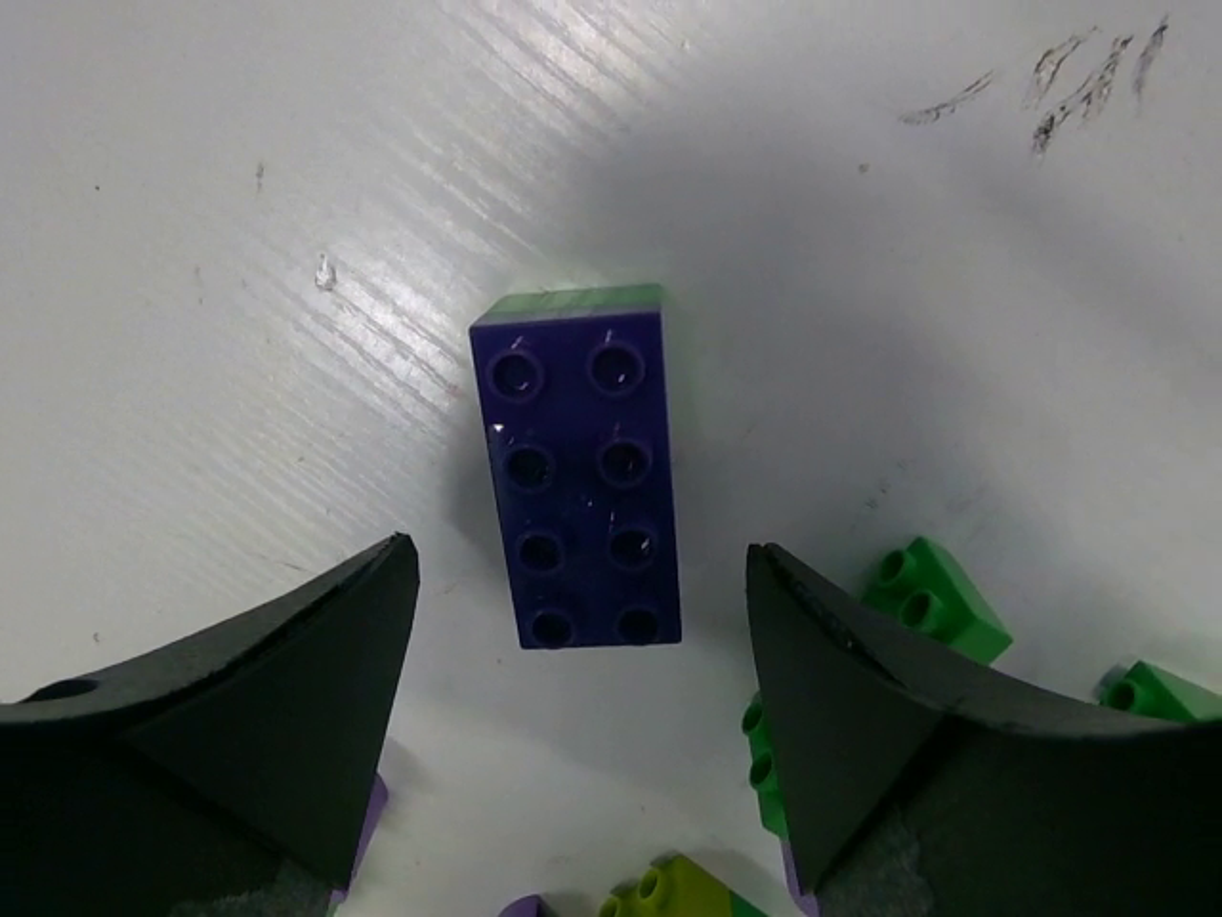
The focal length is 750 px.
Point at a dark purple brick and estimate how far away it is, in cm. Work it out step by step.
Pixel: (579, 467)
Edge pixels: (492, 475), (669, 463)
Span in the image = √((669 - 492)² + (475 - 463)²) = 177 px
True span ≈ 3.0 cm
Distance = focal length × true span / span in the image = 750 × 3.0 / 177 = 12.7 cm
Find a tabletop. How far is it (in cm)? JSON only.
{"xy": [228, 170], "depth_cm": 14.3}
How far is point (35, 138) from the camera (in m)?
0.144
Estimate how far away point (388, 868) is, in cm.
21.2
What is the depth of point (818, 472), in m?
0.157
